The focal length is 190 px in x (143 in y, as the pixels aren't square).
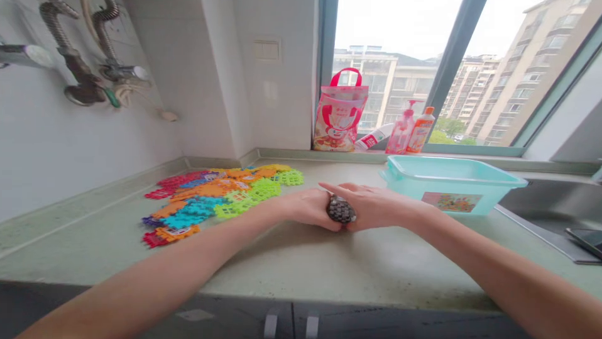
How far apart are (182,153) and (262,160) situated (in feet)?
0.855

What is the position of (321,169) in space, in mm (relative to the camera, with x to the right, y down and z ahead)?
(92, -2, 824)

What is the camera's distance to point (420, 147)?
2.392 ft

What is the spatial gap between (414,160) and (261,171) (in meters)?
0.417

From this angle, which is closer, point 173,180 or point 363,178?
point 173,180

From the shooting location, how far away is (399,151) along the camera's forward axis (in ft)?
2.418

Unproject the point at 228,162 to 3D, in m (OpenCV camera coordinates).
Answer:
(-0.227, -0.026, 0.643)

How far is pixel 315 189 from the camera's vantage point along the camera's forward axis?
0.378 metres

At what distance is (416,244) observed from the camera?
30.5 centimetres

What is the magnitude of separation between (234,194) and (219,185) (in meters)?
0.049

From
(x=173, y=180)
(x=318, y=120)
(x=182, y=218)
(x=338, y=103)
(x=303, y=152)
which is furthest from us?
(x=303, y=152)

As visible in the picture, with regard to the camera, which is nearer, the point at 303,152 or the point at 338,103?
the point at 338,103

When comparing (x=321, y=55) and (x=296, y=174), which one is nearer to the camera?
(x=296, y=174)

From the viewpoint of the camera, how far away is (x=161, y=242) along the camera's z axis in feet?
1.085

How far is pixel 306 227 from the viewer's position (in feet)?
1.130

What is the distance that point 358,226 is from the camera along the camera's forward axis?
0.960 ft

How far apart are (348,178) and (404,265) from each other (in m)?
0.602

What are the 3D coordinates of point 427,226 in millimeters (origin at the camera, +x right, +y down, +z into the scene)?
(160, 94, 224)

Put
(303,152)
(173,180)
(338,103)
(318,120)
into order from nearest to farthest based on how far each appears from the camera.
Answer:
(173,180), (338,103), (318,120), (303,152)

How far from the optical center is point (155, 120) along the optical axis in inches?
22.00

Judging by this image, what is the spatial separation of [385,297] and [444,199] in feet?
0.914

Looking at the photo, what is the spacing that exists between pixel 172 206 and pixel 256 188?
17.3cm

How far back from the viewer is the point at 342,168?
82.4cm
